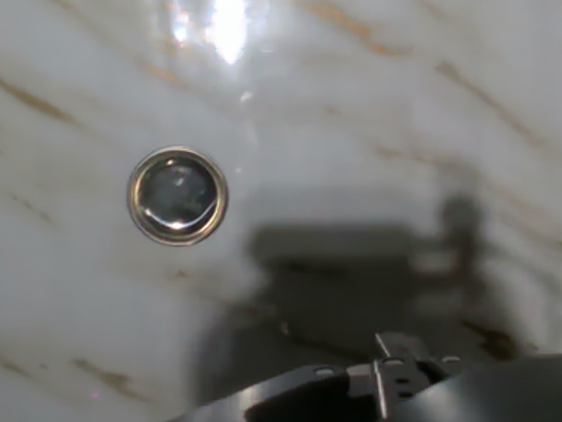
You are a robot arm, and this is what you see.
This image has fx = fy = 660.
what is distance of the spot at pixel (232,143) to the camera
Answer in cm.
~41.5 centimetres

Kindly provide the distance between the spot at pixel (330,243) and the spot at pixel (435,0). Answer in cm.
~16.6 centimetres

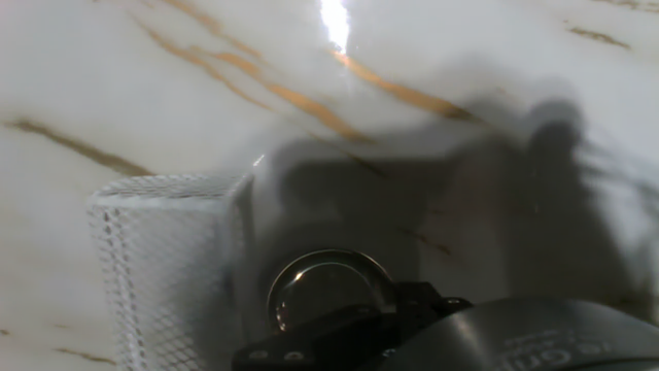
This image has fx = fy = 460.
what is distance of the spot at pixel (389,209) to the camera
Answer in cm.
~21.3 centimetres

Kindly provide the distance between the spot at pixel (246,232) and the spot at pixel (379,234). Answer in cm.
~6.1 centimetres

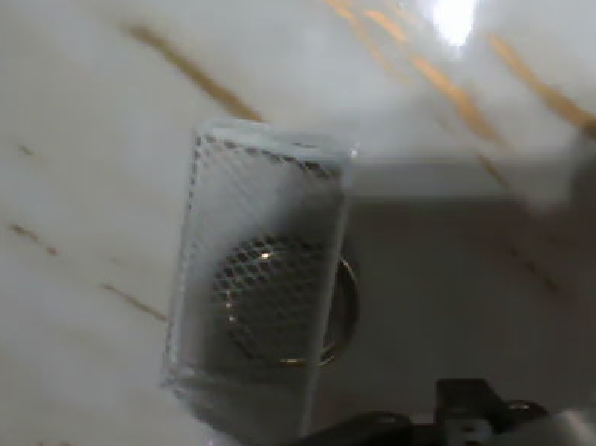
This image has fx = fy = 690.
what is distance of the spot at pixel (387,328) to the camera
Answer in cm.
~29.4 centimetres

Kindly provide the distance between the spot at pixel (14,417) and the spot at pixel (387,328). Answer in cm.
~17.7 centimetres

